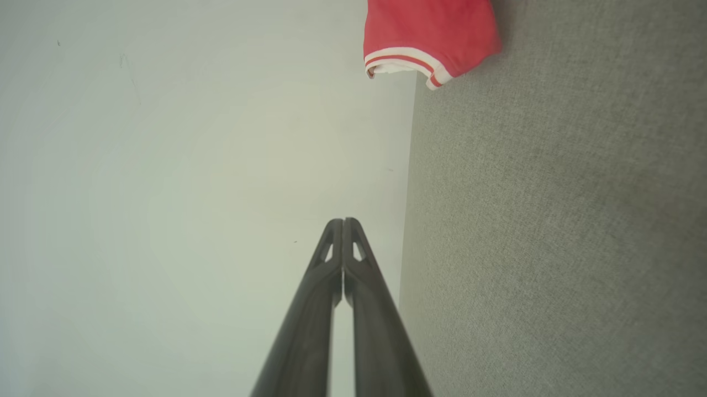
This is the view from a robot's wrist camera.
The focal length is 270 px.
> Say which is nearer to the lens: the spot at pixel (80, 252) or the spot at pixel (228, 15). Use a full sentence.
Of the spot at pixel (80, 252) and the spot at pixel (228, 15), the camera is closer to the spot at pixel (228, 15).
> How much further from the lens than the spot at pixel (256, 94) is the spot at pixel (153, 349)? Use a full sentence.
Compared with the spot at pixel (256, 94), the spot at pixel (153, 349) is farther from the lens by 17.6 centimetres.
> Between the spot at pixel (368, 135) and the spot at pixel (653, 177), which is further from where the shot was taken? Use a full sentence.
Comparing the spot at pixel (368, 135) and the spot at pixel (653, 177), the more distant object is the spot at pixel (368, 135).
